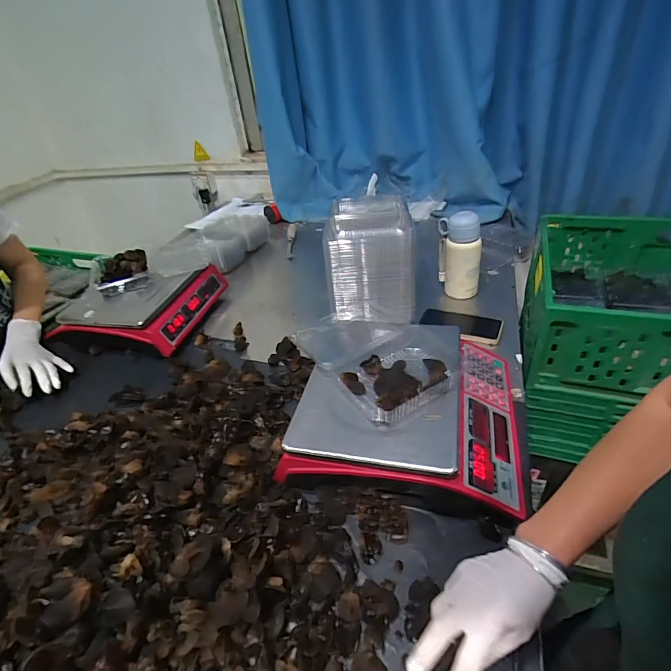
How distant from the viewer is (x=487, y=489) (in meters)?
0.505

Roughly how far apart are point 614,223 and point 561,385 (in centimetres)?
44.4

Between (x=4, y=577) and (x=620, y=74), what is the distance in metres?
1.523

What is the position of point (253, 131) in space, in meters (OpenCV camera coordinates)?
(-0.341, -0.847, 1.708)

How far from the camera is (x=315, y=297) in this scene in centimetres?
102.8

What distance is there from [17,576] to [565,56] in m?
1.449

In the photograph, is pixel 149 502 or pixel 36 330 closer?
pixel 149 502

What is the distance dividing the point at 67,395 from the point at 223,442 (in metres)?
0.462

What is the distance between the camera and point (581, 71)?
1.056m

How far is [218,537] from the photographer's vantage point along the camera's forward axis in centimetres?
49.4

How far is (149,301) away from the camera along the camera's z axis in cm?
96.3

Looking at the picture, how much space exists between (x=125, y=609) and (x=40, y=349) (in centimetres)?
67.6

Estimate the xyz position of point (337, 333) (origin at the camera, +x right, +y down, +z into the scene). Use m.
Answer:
(0.003, -0.003, 0.715)

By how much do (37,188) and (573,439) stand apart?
2501 millimetres

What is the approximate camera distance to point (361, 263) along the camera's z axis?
0.780 metres

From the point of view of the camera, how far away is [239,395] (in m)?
0.756

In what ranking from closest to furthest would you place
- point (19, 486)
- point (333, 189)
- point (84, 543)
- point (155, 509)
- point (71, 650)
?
point (71, 650)
point (84, 543)
point (155, 509)
point (19, 486)
point (333, 189)

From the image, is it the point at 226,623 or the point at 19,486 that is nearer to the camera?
the point at 226,623

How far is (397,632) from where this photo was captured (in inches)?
17.59

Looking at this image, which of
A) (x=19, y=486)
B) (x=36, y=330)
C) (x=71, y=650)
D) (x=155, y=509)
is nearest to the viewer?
(x=71, y=650)

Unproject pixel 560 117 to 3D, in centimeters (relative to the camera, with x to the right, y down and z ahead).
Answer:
(62.2, -60.4, 113.8)

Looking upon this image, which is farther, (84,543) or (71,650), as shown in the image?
(84,543)

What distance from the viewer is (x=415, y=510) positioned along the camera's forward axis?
0.551 meters
